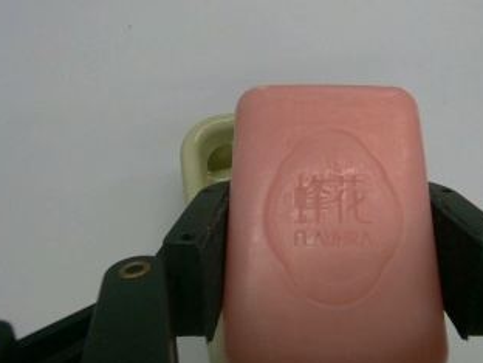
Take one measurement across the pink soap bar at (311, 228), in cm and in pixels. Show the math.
Real span ~ 4.8 cm
Edge pixels: (229, 228), (431, 228)
Span in pixels = 431 - 229 = 202 px
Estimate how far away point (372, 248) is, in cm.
7.7
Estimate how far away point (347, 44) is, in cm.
22.9
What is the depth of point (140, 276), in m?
0.064
